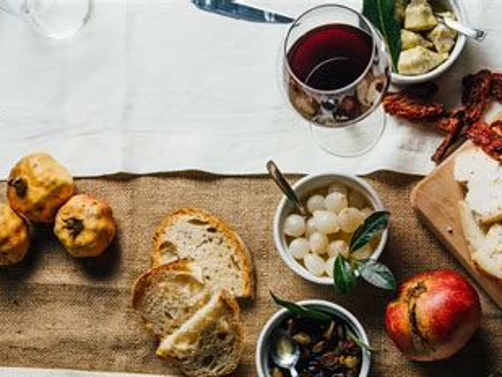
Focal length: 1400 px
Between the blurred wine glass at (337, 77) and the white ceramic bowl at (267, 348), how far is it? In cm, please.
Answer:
~24.0 cm
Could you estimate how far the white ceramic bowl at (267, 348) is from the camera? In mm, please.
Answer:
Looks like 1213 mm.
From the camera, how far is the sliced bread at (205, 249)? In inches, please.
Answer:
48.7 in.
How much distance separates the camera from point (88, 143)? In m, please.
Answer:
Approximately 1.271 m.
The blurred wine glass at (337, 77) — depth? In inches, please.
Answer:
That's 46.2 in.
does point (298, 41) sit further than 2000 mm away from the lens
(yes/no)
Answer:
no
